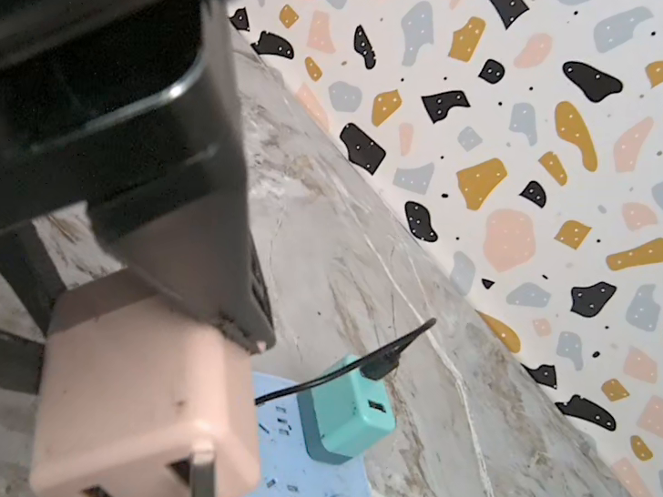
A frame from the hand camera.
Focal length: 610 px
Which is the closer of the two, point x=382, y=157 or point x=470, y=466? Point x=470, y=466
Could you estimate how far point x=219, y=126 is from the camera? 67 mm
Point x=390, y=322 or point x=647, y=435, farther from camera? Point x=647, y=435
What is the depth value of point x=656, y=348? 667 mm
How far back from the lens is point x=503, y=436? 567 mm
